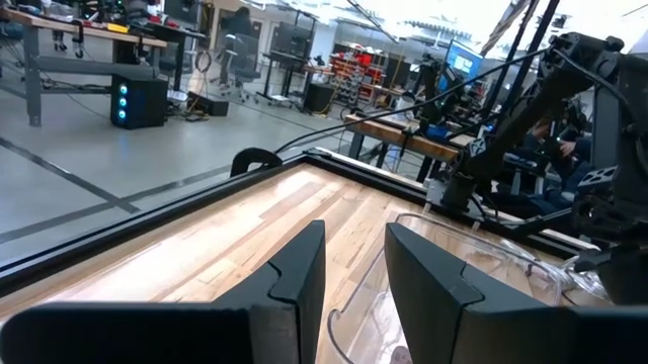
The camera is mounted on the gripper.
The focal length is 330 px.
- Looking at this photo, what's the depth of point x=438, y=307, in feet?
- 0.2 feet
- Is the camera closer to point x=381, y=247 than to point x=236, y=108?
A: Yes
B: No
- A
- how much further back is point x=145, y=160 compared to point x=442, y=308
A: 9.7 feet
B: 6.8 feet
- A
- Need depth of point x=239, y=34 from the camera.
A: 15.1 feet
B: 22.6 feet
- A
